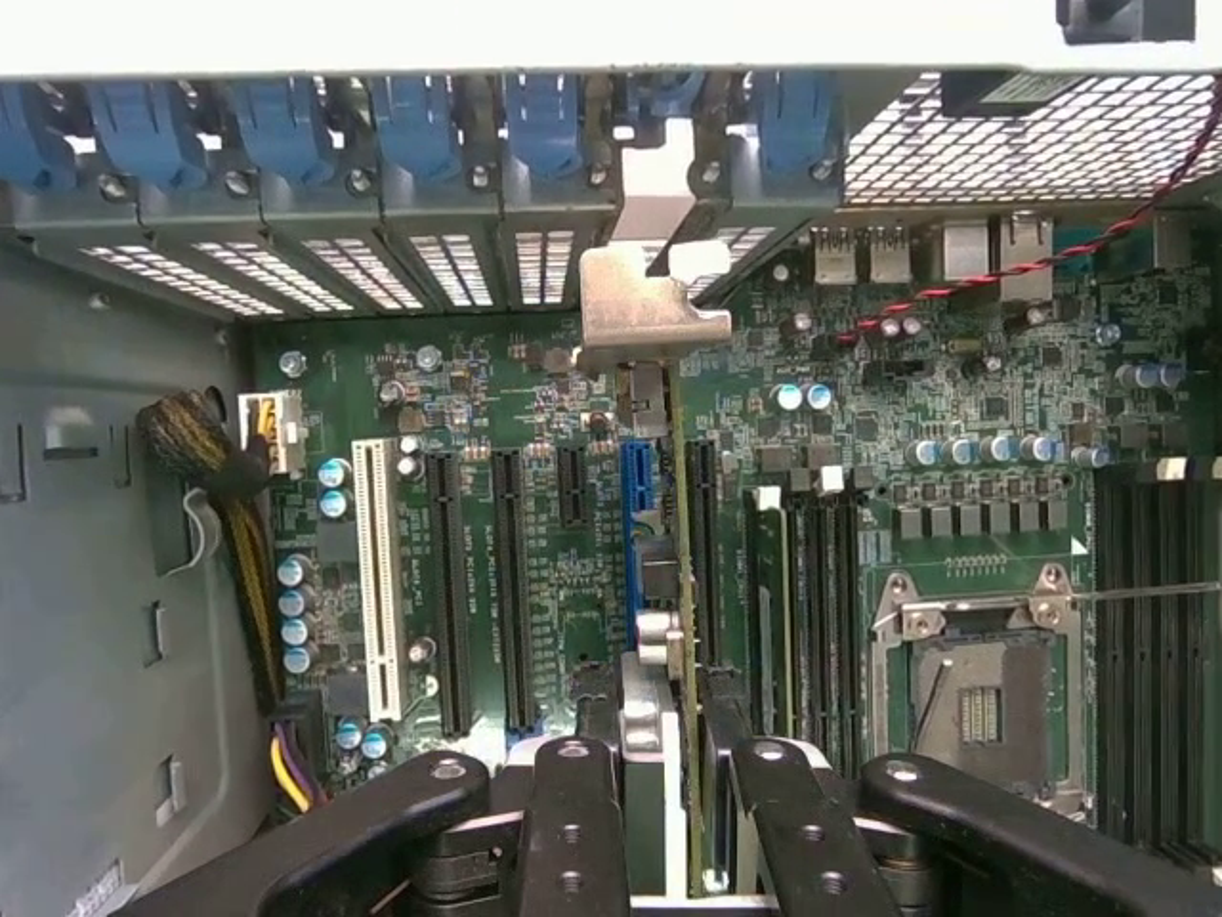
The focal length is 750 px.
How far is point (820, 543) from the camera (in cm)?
24.6
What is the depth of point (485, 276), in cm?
18.5
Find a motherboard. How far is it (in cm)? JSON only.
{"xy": [888, 478], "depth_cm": 25.1}
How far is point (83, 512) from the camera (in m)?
0.152
